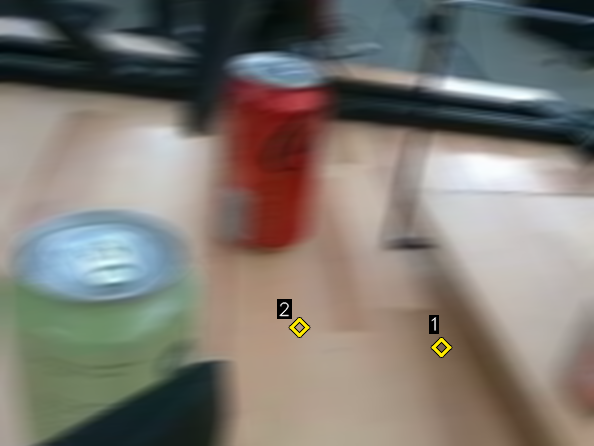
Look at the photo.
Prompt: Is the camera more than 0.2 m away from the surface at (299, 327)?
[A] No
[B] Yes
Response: B

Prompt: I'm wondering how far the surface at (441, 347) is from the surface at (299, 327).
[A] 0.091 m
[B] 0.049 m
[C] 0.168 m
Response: A

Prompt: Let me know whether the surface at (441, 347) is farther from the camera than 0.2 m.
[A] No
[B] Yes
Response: B

